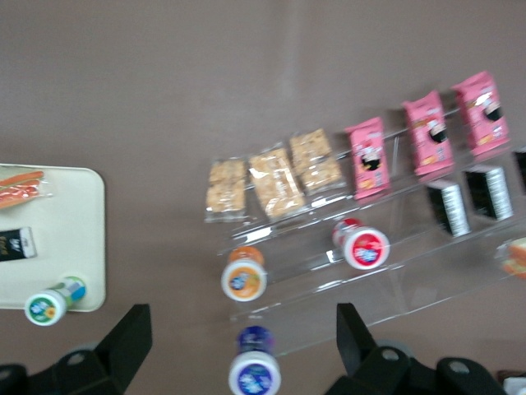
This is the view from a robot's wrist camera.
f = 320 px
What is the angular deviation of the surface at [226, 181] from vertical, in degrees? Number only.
61
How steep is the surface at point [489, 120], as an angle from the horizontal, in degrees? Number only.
0
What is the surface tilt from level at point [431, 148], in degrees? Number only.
6
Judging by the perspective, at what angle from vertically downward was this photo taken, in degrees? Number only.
7
